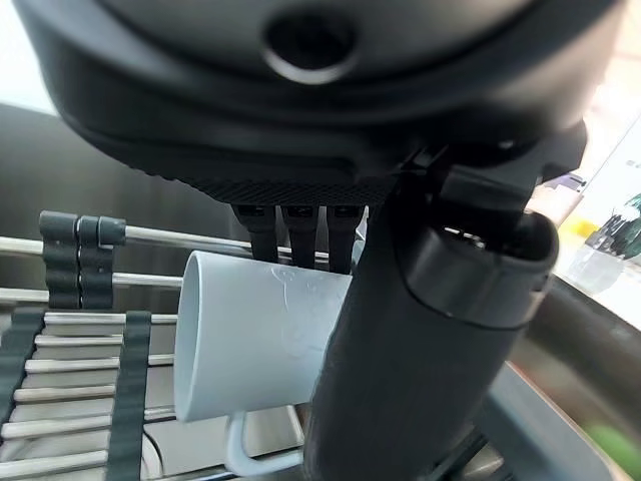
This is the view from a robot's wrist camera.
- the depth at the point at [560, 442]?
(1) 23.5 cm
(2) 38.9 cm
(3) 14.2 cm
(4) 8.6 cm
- (3) 14.2 cm
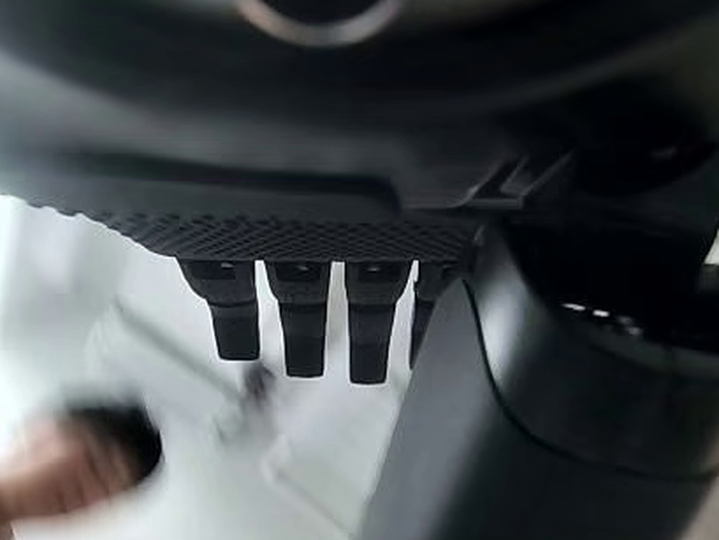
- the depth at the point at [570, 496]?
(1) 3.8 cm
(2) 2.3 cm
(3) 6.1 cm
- (3) 6.1 cm
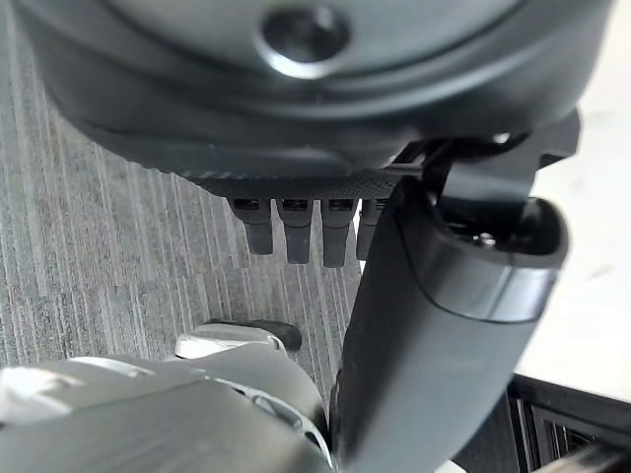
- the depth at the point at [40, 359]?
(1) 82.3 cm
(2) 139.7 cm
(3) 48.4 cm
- (3) 48.4 cm
